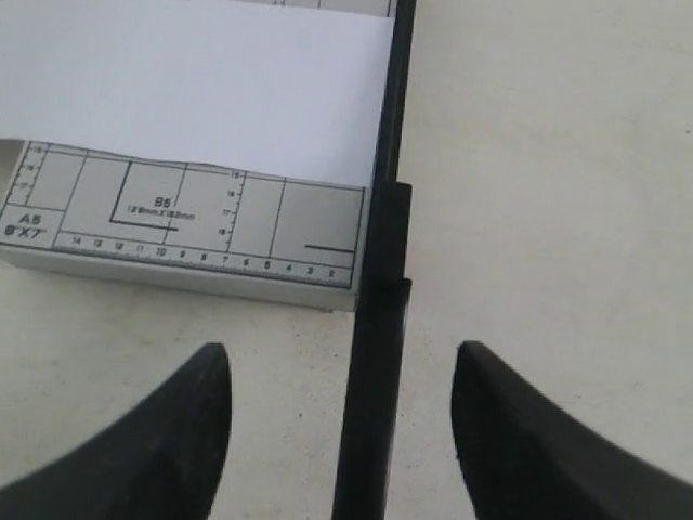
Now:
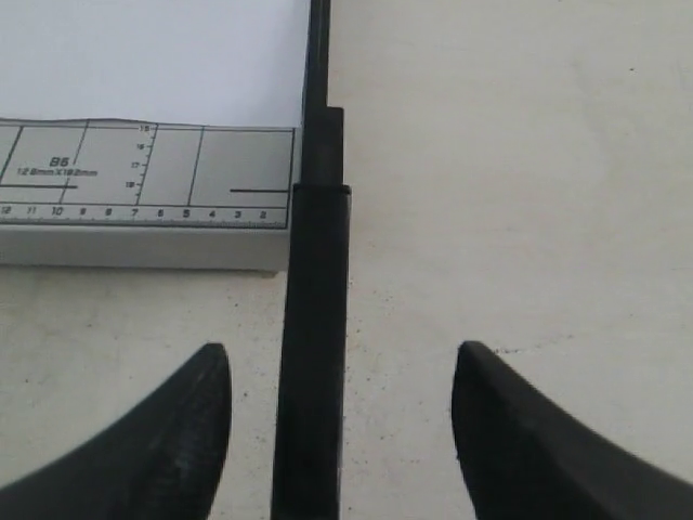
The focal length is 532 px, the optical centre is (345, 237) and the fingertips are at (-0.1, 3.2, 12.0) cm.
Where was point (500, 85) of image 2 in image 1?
[557, 136]
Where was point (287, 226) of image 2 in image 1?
[351, 287]
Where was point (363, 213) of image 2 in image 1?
[415, 264]
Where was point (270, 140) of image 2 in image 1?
[341, 197]
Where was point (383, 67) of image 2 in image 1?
[451, 107]
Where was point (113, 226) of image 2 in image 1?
[207, 271]
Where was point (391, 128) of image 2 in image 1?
[450, 174]
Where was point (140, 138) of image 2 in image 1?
[231, 184]
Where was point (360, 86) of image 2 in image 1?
[427, 125]
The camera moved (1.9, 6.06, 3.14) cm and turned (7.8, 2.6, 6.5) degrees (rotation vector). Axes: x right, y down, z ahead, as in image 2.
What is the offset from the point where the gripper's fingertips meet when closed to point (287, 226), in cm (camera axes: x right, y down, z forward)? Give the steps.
Same point in image 1: (351, 287)
Lens distortion: small
Corrected for the turn = (351, 287) rotated by (-7.8, -2.6, -6.5) degrees = (337, 362)
Disparity in y = 362 - 226 = 136 px
Pixels from centre = 362 - 237 = 125 px
Depth = (focal length × move down - pixels from centre × move ahead) / disparity = (532 × 6.06 - 125 × 3.14) / 136 = (3223.92 - 392.5) / 136 = 2831.42 / 136 = 20.8 cm
Right of the camera = (x - centre x) × depth / focal length = (287 - 345) × 20.8 / 532 = -2.3 cm
Down from the camera = (y - centre y) × depth / focal length = (226 - 237) × 20.8 / 532 = -0.4 cm
Offset = (right, down, depth) - fingertips = (-2.3, -0.4, 20.8) - (-0.1, 3.2, 12.0) = (-2.2, -3.6, 8.8) cm
Between the fingers? no
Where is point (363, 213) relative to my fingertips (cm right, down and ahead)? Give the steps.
Same point in image 1: (415, 264)
Lens distortion: small
Corrected for the turn = (415, 264) rotated by (-7.8, -2.6, -6.5) degrees = (398, 330)
Disparity in y = 330 - 213 = 117 px
Pixels from centre = 330 - 237 = 93 px
Depth = (focal length × move down - pixels from centre × move ahead) / disparity = (532 × 6.06 - 93 × 3.14) / 117 = (3223.92 - 292.02) / 117 = 2931.9 / 117 = 25.1 cm
Right of the camera = (x - centre x) × depth / focal length = (363 - 345) × 25.1 / 532 = 0.8 cm
Down from the camera = (y - centre y) × depth / focal length = (213 - 237) × 25.1 / 532 = -1.1 cm
Offset = (right, down, depth) - fingertips = (0.8, -1.1, 25.1) - (-0.1, 3.2, 12.0) = (0.9, -4.3, 13.1) cm
Between the fingers? no
